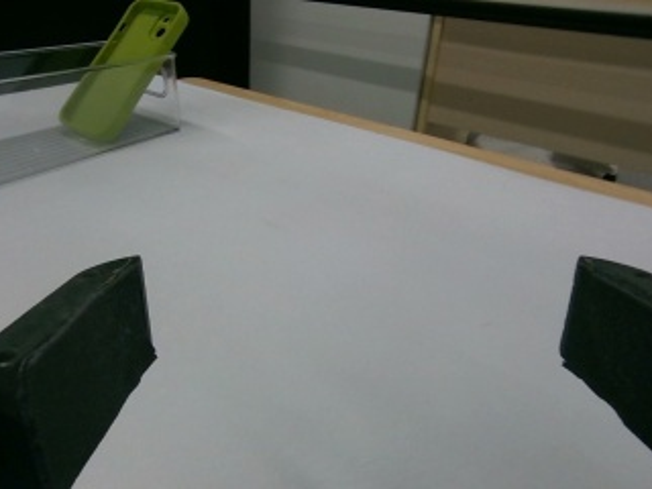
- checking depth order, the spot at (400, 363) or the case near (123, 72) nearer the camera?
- The spot at (400, 363).
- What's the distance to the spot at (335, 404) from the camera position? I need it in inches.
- 7.3 in.
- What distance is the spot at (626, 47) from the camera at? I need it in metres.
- 1.130 m.
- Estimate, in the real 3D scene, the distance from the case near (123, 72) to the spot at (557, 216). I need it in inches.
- 14.9 in.
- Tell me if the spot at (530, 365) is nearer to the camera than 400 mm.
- Yep.
